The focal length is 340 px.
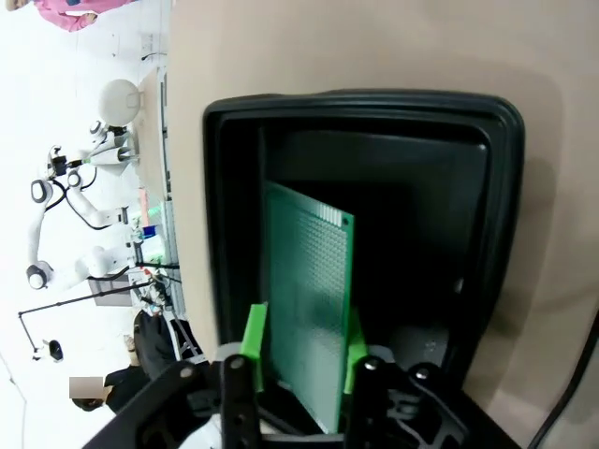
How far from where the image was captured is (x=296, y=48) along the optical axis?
0.614 ft

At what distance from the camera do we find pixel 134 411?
0.259 feet

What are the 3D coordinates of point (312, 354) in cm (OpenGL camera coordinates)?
(0.6, -5.5, -14.8)

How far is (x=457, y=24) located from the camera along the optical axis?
0.328ft

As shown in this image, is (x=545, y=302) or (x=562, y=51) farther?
(x=545, y=302)

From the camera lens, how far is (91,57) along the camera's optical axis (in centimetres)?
220.3

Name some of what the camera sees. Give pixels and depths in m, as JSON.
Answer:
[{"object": "BCB", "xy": [309, 282], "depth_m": 0.144}]

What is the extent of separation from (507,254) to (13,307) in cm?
323.7

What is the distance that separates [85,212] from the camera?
6.594ft

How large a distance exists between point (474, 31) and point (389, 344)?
0.450ft

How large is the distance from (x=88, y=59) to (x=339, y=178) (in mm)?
3112

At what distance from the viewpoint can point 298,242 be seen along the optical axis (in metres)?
0.150

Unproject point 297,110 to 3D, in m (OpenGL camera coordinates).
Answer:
(-0.001, 0.048, -0.125)

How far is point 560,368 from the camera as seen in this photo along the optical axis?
0.289 feet

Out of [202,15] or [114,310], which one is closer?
[202,15]

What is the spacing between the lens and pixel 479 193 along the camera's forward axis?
10.3cm

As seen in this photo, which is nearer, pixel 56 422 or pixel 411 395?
pixel 411 395

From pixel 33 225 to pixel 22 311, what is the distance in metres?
0.859
